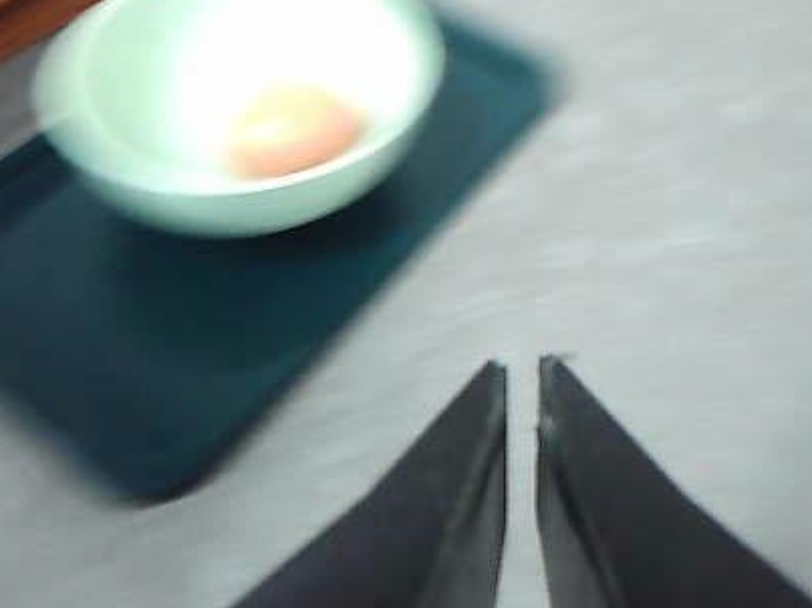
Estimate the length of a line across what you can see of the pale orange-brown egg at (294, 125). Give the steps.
True size ≈ 5.1 cm
Edge pixels: (228, 148), (351, 107)
Size in the image = √((351 − 228)² + (148 − 107)²) = 130 px
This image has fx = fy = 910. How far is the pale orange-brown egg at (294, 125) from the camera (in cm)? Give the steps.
Distance from the camera = focal length × true size / size in the image = 910 × 5.1 / 130 = 35.7 cm
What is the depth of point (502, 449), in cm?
10.4
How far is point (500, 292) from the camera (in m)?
0.37
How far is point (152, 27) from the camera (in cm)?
37.8
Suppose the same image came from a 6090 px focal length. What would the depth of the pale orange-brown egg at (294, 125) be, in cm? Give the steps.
Distance from the camera = focal length × true size / size in the image = 6090 × 5.1 / 130 = 238.9 cm
